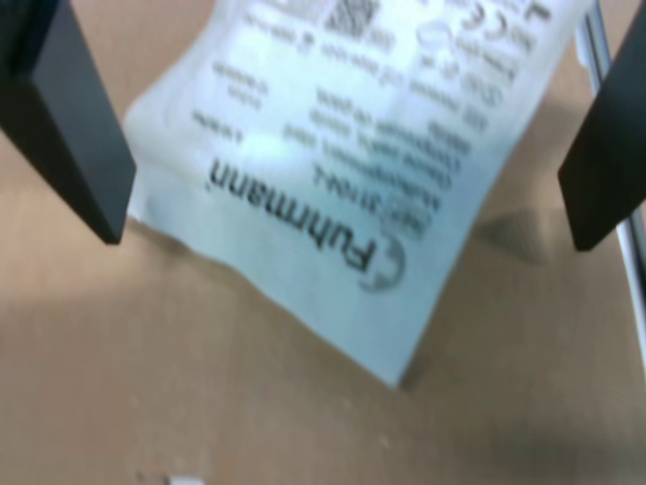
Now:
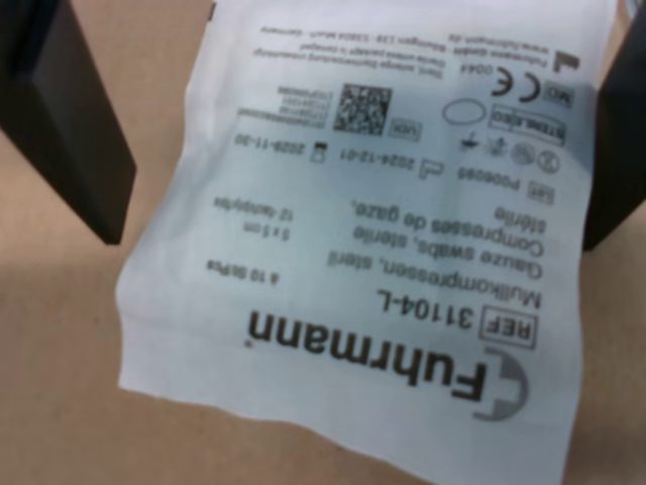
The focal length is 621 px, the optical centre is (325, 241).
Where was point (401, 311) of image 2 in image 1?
[327, 187]
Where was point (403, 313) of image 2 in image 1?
[328, 189]
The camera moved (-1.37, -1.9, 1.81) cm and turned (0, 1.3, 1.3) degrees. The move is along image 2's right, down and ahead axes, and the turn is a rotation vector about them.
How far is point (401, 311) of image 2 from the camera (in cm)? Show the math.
In image 1: (327, 187)
Lens distortion: small
Corrected for the turn = (327, 187) rotated by (0, -1.3, -1.3) degrees = (312, 187)
Parallax in y = 187 - 311 = -124 px
Pixels from centre = 187 - 241 = -54 px
Depth = (focal length * move down - pixels from centre * move ahead) / parallax = (621 * (-1.9) - (-54) * 1.81) / (-124) = (-1179.9 - (-97.74)) / (-124) = -1082.16 / (-124) = 8.7 cm
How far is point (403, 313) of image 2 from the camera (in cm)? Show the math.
In image 1: (328, 189)
Lens distortion: small
Corrected for the turn = (328, 189) rotated by (0, -1.3, -1.3) degrees = (313, 189)
Parallax in y = 189 - 313 = -124 px
Pixels from centre = 189 - 241 = -52 px
Depth = (focal length * move down - pixels from centre * move ahead) / parallax = (621 * (-1.9) - (-52) * 1.81) / (-124) = (-1179.9 - (-94.12)) / (-124) = -1085.78 / (-124) = 8.8 cm
